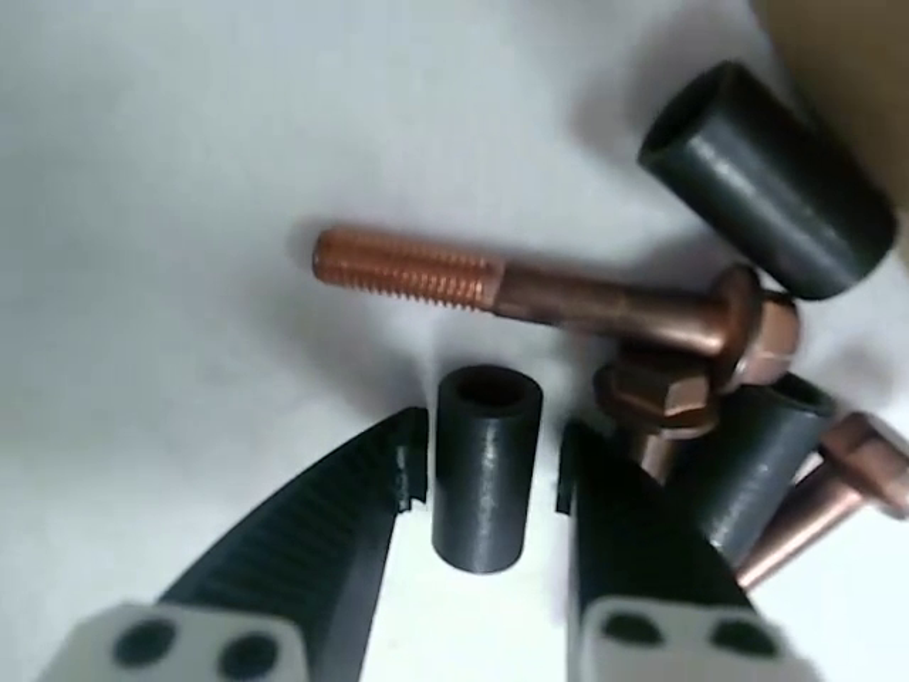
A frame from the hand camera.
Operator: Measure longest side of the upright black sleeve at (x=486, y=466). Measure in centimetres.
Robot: 3.6
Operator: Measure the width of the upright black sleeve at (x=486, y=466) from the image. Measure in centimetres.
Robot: 1.6
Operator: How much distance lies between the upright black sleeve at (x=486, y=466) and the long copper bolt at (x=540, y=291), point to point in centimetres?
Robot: 3.0
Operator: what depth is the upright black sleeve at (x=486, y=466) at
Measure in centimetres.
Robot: 10.1
